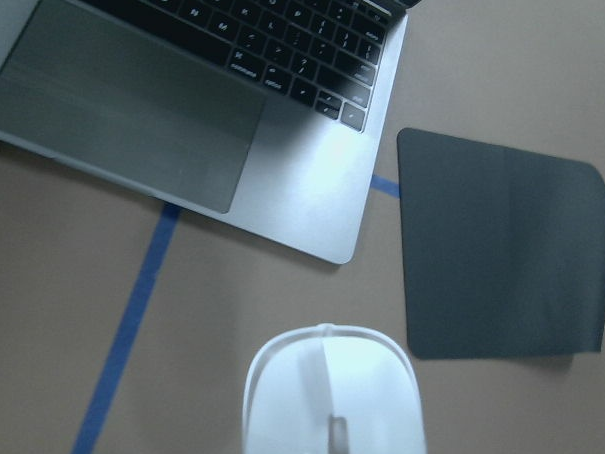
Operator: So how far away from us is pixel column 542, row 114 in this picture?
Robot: Looks like 0.408 metres.
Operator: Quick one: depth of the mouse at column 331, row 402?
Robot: 0.152 metres or so.
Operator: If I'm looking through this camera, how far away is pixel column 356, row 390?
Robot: 0.157 metres or so.
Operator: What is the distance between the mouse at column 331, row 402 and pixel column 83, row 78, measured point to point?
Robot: Approximately 0.218 metres.
